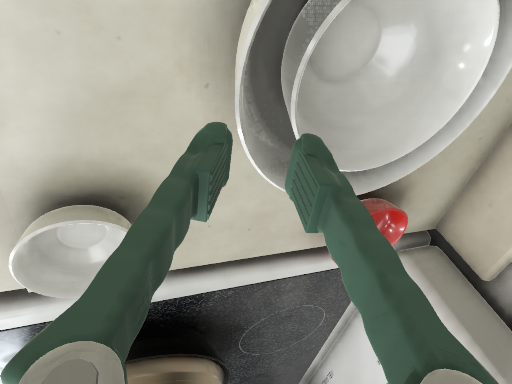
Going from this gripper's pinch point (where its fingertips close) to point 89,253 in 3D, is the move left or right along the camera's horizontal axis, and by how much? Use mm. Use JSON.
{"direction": "left", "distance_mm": 156}

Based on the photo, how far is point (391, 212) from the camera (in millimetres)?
431

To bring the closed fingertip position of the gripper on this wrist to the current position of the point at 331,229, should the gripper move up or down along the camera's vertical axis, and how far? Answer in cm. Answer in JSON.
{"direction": "down", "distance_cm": 3.0}

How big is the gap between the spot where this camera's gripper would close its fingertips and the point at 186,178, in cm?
5.2

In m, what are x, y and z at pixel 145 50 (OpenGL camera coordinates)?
(-0.073, 0.093, -0.236)

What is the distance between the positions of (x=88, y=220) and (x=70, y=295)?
0.10 meters

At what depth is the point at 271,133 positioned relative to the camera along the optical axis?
27.6 centimetres

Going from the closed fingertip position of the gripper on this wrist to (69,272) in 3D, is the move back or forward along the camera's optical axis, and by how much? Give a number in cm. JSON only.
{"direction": "forward", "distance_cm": 14.9}

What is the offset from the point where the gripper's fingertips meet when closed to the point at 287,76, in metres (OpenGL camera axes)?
(0.017, 0.053, -0.038)

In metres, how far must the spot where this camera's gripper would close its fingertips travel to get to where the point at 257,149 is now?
0.07

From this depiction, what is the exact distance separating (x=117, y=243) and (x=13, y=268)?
8.2 cm

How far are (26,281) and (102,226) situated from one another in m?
0.07

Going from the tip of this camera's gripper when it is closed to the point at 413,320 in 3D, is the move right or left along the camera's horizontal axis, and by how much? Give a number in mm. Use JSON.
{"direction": "right", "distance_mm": 39}

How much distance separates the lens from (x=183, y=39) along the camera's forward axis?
23.9 cm

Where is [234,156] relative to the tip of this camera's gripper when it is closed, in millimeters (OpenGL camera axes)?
(-21, 16, -145)

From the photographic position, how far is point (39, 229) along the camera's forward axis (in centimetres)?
25.7

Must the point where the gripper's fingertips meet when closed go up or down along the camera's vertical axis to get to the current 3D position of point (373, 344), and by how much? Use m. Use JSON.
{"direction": "down", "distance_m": 0.061}

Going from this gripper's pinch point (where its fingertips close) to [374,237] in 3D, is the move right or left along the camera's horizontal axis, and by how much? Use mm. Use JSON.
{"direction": "right", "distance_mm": 37}

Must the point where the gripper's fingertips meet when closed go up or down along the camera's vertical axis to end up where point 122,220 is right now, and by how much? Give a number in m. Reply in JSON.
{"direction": "down", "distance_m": 0.039}

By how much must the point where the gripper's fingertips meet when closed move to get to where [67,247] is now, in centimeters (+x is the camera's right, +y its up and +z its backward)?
(-17.1, -6.6, -14.4)
